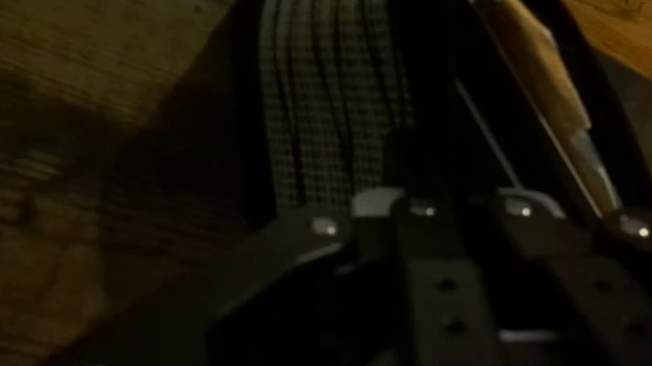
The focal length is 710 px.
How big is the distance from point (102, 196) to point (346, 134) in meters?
0.08

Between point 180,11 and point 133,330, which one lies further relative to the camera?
point 180,11

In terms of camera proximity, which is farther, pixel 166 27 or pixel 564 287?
pixel 166 27

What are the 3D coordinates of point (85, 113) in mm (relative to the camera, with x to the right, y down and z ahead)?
(-70, -20, 202)

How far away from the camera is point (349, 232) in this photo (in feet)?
0.41

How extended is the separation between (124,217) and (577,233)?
135mm

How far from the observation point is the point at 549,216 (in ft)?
0.42

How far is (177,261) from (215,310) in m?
0.12

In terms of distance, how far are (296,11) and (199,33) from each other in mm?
38

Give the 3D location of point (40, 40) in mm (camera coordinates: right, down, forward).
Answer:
(-80, -40, 193)

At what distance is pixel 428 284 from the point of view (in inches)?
3.92

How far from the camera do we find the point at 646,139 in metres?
0.31

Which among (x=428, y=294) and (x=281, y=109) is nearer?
(x=428, y=294)

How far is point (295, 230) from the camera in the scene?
119 millimetres

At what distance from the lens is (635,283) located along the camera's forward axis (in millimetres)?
102

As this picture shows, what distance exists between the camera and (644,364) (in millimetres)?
84

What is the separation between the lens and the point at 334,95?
0.18m

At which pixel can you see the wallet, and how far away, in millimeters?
(410,73), 165 millimeters
